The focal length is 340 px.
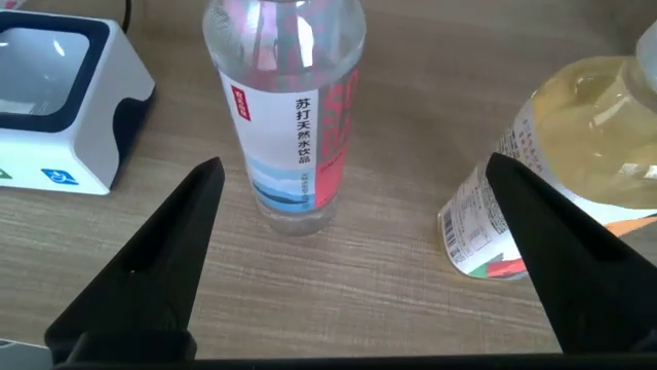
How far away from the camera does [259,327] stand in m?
0.20

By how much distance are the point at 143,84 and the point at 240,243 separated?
15.4 cm

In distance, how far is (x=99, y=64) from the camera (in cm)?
22.4

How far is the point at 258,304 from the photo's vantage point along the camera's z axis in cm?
20.8

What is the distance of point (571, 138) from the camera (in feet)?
0.43

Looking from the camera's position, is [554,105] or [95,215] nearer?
[554,105]

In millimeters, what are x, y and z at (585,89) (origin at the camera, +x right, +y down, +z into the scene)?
(101, -37, 131)

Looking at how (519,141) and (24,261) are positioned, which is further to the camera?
(24,261)

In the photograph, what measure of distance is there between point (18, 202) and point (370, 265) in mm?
239

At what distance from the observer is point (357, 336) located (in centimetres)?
20.6

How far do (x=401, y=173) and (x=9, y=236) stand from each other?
26.8 cm

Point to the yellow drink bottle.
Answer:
(575, 154)

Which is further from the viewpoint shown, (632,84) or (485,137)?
(485,137)

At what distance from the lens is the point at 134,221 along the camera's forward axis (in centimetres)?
22.2

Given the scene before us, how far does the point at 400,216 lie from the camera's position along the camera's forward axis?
9.63 inches

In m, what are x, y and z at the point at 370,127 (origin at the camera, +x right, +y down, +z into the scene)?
(0.034, -0.046, 0.276)

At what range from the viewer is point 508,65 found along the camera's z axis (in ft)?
1.06

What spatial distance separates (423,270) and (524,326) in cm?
7.2
